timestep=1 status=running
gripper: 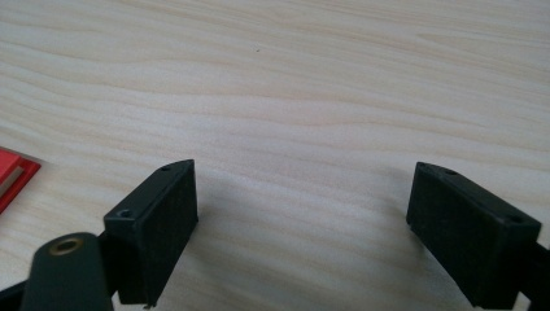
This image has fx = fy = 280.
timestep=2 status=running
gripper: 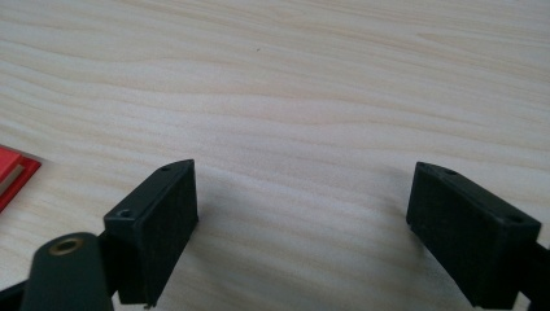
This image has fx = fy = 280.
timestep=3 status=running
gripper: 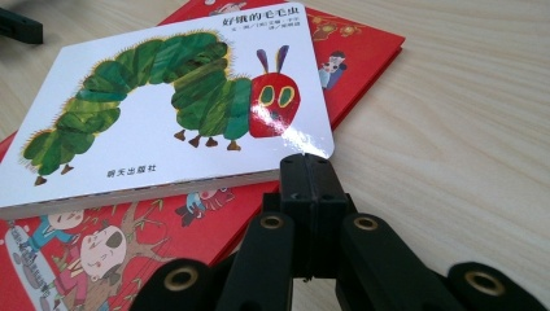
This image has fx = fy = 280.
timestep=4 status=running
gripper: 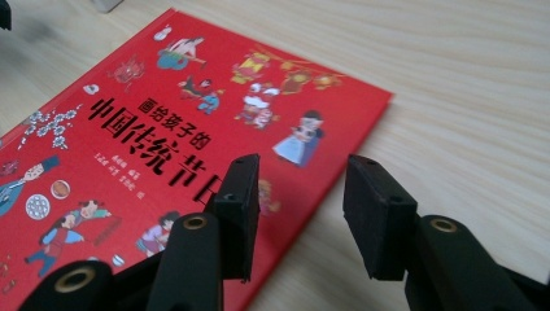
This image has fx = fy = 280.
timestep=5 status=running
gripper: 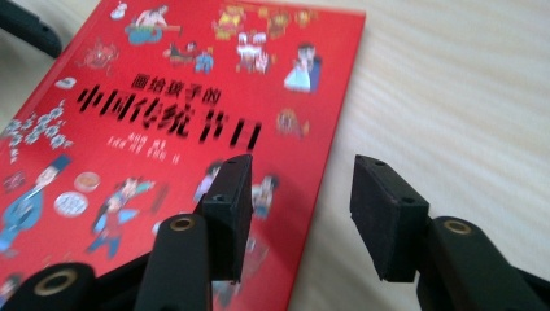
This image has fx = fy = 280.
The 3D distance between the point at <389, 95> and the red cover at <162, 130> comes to 12 centimetres.
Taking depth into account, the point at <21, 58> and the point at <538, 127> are 31 centimetres apart.
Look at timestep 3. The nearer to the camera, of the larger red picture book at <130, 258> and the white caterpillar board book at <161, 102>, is the larger red picture book.
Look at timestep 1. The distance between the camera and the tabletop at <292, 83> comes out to 14 centimetres.
